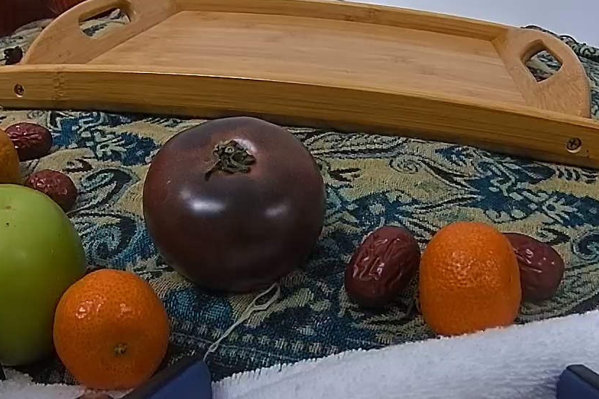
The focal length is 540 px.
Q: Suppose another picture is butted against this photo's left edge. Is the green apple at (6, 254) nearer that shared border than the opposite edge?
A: Yes
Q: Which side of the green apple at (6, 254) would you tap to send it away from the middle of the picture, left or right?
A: Right
